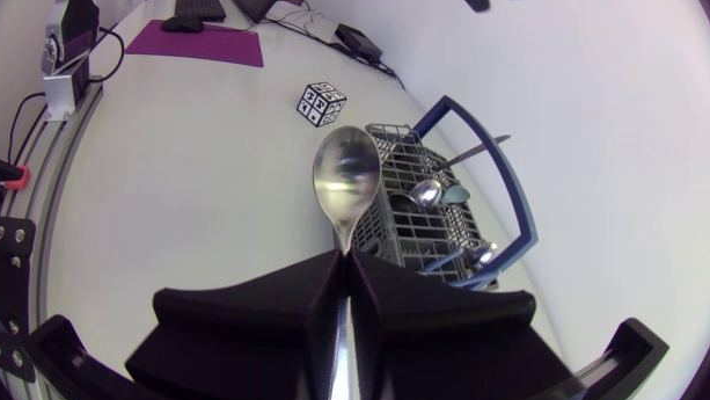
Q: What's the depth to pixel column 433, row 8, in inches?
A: 30.1in
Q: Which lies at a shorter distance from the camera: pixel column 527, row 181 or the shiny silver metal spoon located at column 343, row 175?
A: The shiny silver metal spoon located at column 343, row 175
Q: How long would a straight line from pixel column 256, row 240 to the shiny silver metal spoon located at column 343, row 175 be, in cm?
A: 22.5cm
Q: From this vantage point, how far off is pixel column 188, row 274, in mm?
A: 223mm
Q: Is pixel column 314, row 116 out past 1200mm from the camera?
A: No
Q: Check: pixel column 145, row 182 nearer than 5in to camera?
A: No
